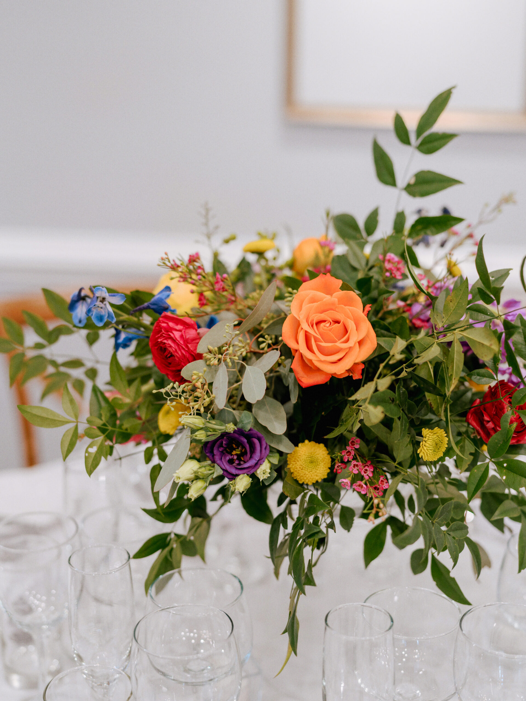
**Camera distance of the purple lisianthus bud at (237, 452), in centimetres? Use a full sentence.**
The photo places the purple lisianthus bud at (237, 452) at a depth of 68.5 centimeters.

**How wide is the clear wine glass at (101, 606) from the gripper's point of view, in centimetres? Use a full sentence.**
The estimated width of the clear wine glass at (101, 606) is 4.7 centimeters.

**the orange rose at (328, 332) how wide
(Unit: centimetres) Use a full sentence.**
The width of the orange rose at (328, 332) is 7.4 centimeters.

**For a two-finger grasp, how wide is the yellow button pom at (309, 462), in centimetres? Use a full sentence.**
To fit around the yellow button pom at (309, 462), the fingers should spread 3.2 centimeters.

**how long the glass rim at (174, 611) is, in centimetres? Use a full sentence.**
The span of the glass rim at (174, 611) along its longest direction is 7.0 centimeters.

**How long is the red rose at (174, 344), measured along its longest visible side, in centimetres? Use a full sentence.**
The physical length of the red rose at (174, 344) comes to roughly 4.9 centimeters.

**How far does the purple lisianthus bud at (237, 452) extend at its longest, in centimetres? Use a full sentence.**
The estimate for the length of the purple lisianthus bud at (237, 452) is 4.5 centimeters.

